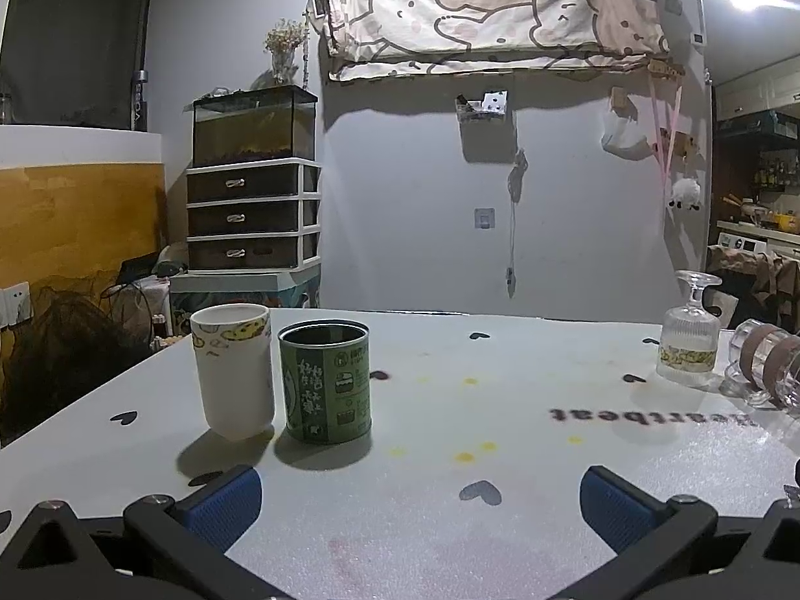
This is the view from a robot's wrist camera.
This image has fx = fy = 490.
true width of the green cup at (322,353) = 7 centimeters
